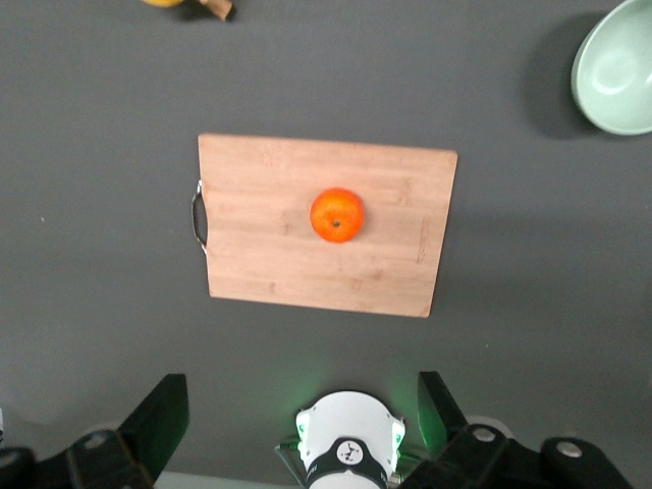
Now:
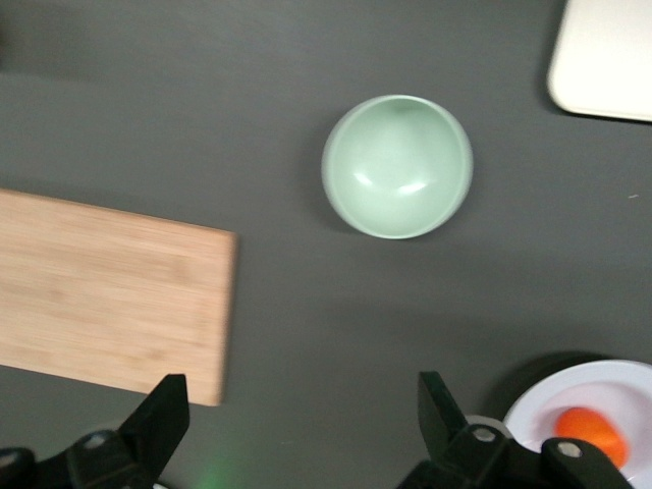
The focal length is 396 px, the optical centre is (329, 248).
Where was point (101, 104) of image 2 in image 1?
[333, 42]
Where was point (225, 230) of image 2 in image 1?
[448, 149]
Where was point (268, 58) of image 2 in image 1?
out of view
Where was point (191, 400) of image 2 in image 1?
[405, 314]
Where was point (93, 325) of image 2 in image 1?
[319, 253]
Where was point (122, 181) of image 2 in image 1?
[350, 115]
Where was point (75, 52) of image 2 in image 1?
out of view
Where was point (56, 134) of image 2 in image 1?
[288, 77]
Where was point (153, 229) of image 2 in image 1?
[383, 156]
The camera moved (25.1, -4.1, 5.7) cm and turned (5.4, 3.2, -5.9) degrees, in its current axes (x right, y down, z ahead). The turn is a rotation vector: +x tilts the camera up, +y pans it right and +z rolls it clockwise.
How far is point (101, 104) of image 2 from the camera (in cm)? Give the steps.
In image 1: (333, 42)
Lens distortion: small
With the camera's turn undone = (333, 42) rotated by (-5.4, -3.2, 5.9) degrees = (330, 88)
Shift in x = 330 − 101 = 229 px
Pixels from centre = 330 − 329 = 1 px
Depth = (focal length × move right − pixels from centre × move ahead) ÷ shift = (396 × 25.1 − 1 × 5.7) ÷ 229 = (9939.6 − 5.7) ÷ 229 = 9933.9 ÷ 229 = 43.4 cm
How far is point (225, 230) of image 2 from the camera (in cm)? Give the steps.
In image 1: (448, 149)
Lens distortion: small
With the camera's turn undone = (448, 149) rotated by (-5.4, -3.2, 5.9) degrees = (430, 200)
Shift in x = 430 − 225 = 205 px
Pixels from centre = 430 − 329 = 101 px
Depth = (focal length × move right − pixels from centre × move ahead) ÷ shift = (396 × 25.1 − 101 × 5.7) ÷ 205 = (9939.6 − 575.7) ÷ 205 = 9363.9 ÷ 205 = 45.7 cm
